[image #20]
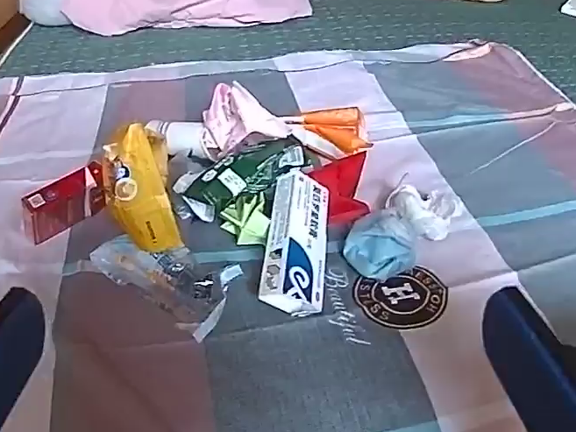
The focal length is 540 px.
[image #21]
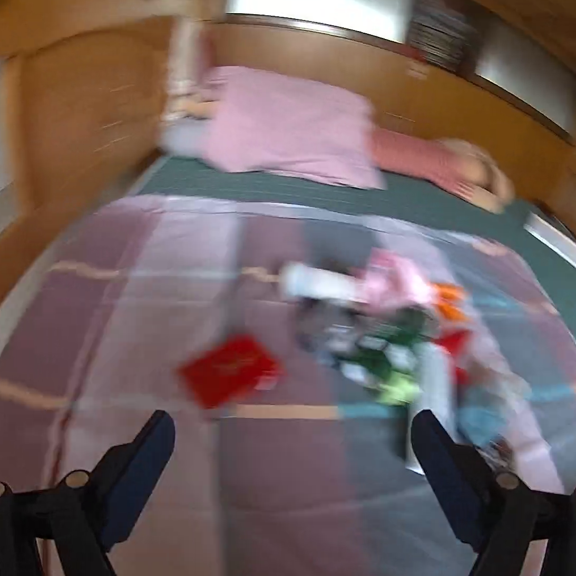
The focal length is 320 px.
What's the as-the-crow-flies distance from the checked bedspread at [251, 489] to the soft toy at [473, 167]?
120.6 centimeters
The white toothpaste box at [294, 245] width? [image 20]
5.2 centimeters
